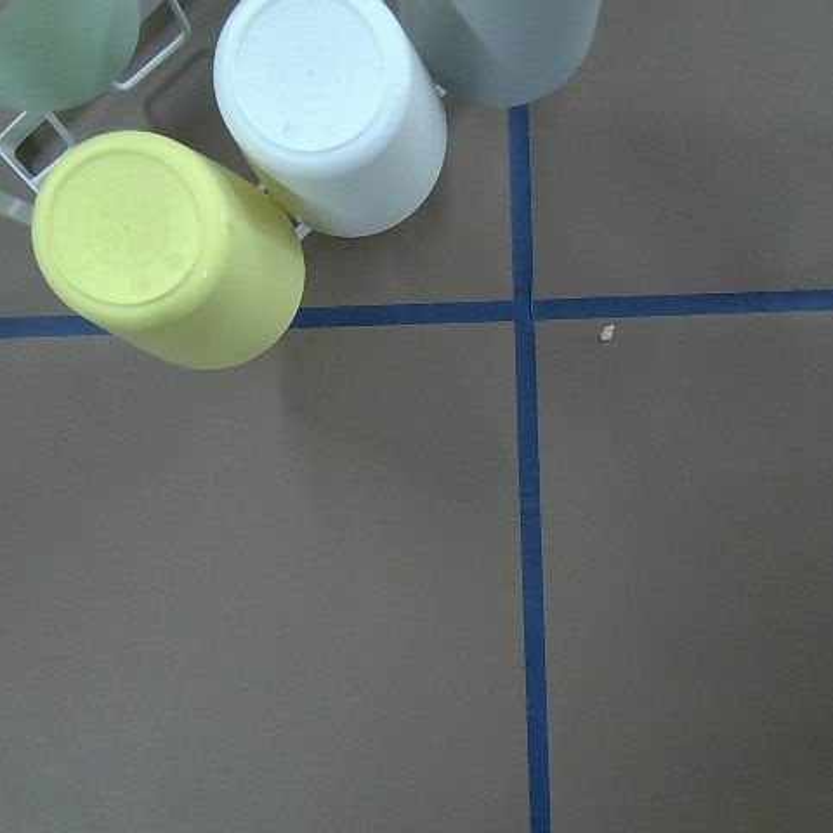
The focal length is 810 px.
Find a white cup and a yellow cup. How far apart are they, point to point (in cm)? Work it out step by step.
White cup: pixel (325, 91), depth ≈ 23.0 cm
Yellow cup: pixel (158, 243), depth ≈ 23.0 cm
Difference across the image ≈ 6.4 cm
Depth difference = 23.0 - 23.0 = 0.0 cm
Straight-line distance = sqrt(difference across the image^2 + depth difference^2) = sqrt(6.4^2 + 0.0^2) = 6.4 cm
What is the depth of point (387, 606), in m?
0.39
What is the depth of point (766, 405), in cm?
38.2
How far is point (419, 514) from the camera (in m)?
0.39
